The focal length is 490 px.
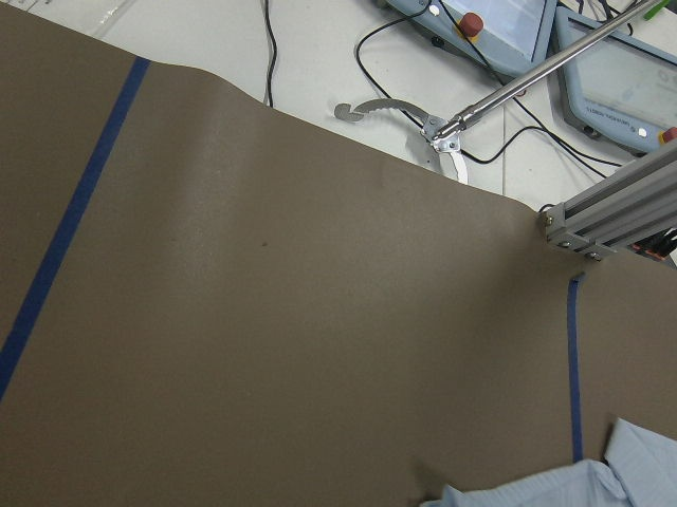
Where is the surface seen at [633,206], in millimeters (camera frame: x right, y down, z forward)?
(234, -40, 390)

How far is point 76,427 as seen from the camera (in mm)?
266

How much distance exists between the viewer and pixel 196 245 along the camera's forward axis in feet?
1.076

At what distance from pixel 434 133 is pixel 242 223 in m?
0.308

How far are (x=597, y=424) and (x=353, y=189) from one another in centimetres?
27.5

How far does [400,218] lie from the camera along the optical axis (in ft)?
1.316

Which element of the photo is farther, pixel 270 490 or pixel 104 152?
pixel 104 152

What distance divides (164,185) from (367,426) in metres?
0.212

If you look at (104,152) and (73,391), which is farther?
(104,152)

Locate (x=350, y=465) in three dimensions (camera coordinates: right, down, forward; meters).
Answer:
(0.007, 0.133, 0.314)

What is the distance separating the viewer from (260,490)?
28.8 centimetres

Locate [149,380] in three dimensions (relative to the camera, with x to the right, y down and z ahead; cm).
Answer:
(-11.1, 7.3, 28.8)

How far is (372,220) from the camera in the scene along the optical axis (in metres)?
0.390

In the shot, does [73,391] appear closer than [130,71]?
Yes

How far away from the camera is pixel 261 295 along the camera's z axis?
1.093 ft

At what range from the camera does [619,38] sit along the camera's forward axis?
2.556ft

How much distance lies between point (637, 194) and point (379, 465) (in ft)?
0.908

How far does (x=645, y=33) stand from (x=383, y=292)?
0.839 metres

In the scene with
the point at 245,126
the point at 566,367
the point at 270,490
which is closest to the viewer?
the point at 270,490

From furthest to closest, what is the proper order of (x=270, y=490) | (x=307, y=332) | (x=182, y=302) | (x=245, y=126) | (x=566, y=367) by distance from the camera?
(x=566, y=367), (x=245, y=126), (x=307, y=332), (x=182, y=302), (x=270, y=490)

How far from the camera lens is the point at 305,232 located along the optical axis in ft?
1.192

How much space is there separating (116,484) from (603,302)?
0.418 m

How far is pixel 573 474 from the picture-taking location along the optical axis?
0.373 metres
